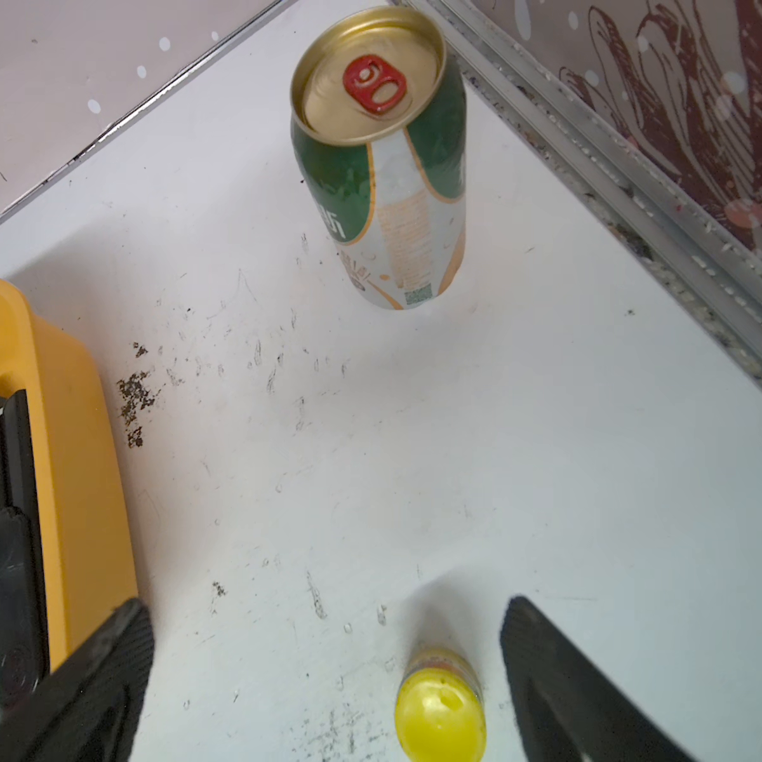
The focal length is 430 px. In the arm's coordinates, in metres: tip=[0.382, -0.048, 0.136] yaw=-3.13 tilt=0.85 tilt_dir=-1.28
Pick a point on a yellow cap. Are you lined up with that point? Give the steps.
Yellow cap: pixel (441, 723)
Spot straight below the gripper: (407, 579)
Offset right in the image ≈ 0.016 m
Offset up in the image ≈ -0.043 m
Image right, in the arm's axes = (cos(yaw), sin(yaw)) = (cos(-3.13), sin(-3.13)) = (-1.000, -0.012)
Image up, in the arm's axes = (-sin(yaw), cos(yaw)) = (0.012, -1.000)
Move = offset right × image right + offset up × image up = 0.016 × (-1.000, -0.012) + (-0.043) × (0.012, -1.000) = (-0.017, 0.043) m
Target = tip + move = (0.382, -0.048) + (-0.017, 0.043) = (0.365, -0.005) m
Distance to move = √((-0.017)² + 0.043²) = 0.046 m
Lined up (within 0.02 m)? 0.046 ≥ 0.02, so no
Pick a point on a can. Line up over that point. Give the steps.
Can: pixel (378, 88)
Spot straight below the gripper: (407, 579)
Offset right in the image ≈ 0.016 m (measured parallel to the ground, though from here the point appears left of the landing spot)
Offset up in the image ≈ 0.148 m
Image right, in the arm's axes = (cos(yaw), sin(yaw)) = (cos(-3.13), sin(-3.13)) = (-1.000, -0.012)
Image up, in the arm's axes = (-sin(yaw), cos(yaw)) = (0.012, -1.000)
Move = offset right × image right + offset up × image up = 0.016 × (-1.000, -0.012) + 0.148 × (0.012, -1.000) = (-0.014, -0.148) m
Target = tip + move = (0.382, -0.048) + (-0.014, -0.148) = (0.368, -0.196) m
Distance to move = √((-0.014)² + (-0.148)²) = 0.149 m
Lined up already (within 0.02 m)? 0.149 ≥ 0.02, so no
